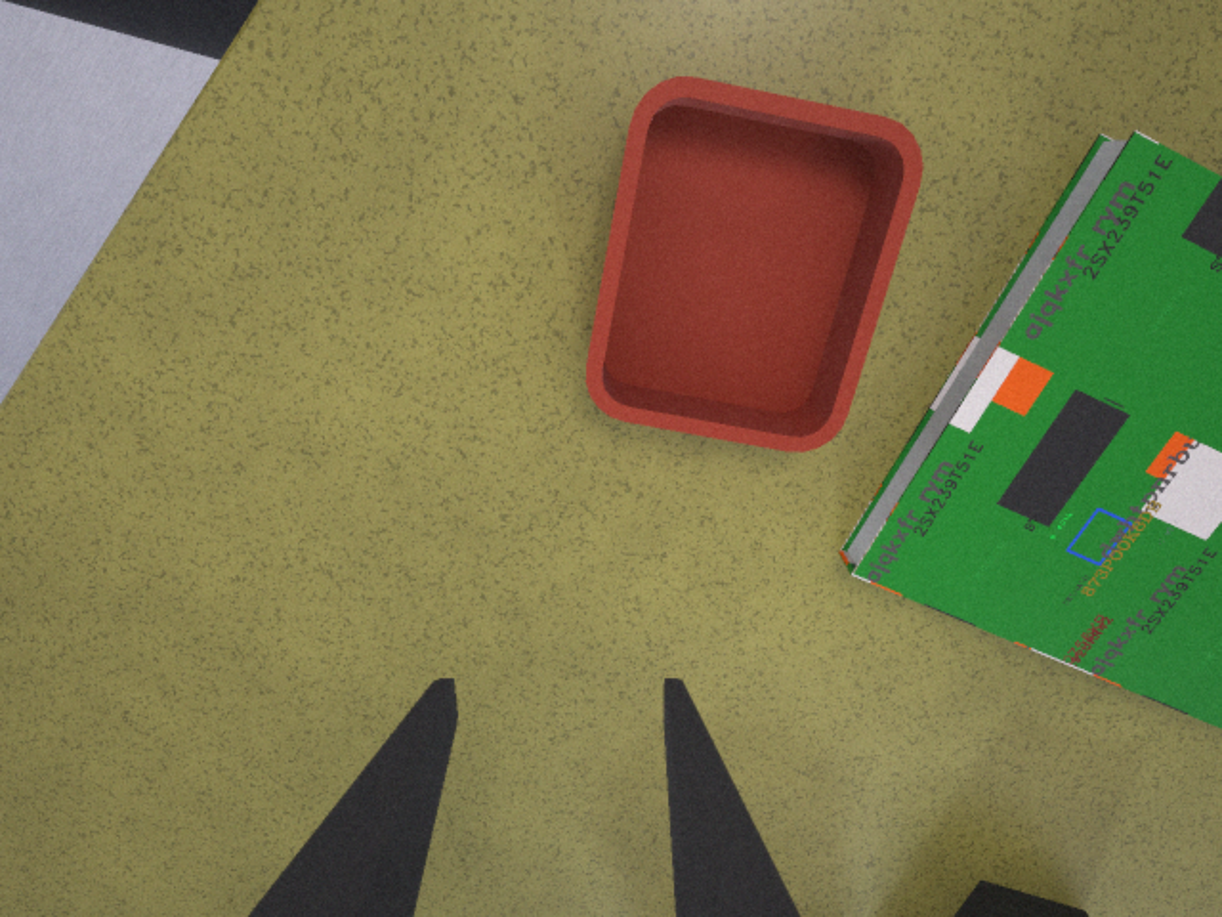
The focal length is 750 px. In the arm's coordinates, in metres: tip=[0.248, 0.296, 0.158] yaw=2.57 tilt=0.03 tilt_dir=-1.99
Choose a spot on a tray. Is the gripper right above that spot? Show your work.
Tray: at (747, 262)
Spot straight below the gripper: (592, 422)
Gap right in the picture ~ 0.049 m
Gap up in the picture ~ 0.053 m
Picture right, in the arm's axes = (cos(yaw), sin(yaw)) = (cos(2.57), sin(2.57)) = (-0.841, 0.541)
Picture up, in the arm's axes = (-sin(yaw), cos(yaw)) = (-0.541, -0.841)
Move = gap right * picture right + gap up * picture up = 0.049 * (-0.841, 0.541) + 0.053 * (-0.541, -0.841) = (-0.070, -0.018) m
Target = tip + move = (0.248, 0.296) + (-0.070, -0.018) = (0.178, 0.278) m
Length of the move = sqrt((-0.070)**2 + (-0.018)**2) = 0.072 m
Lined up (within 0.02 m)? 0.072 >= 0.02, so no
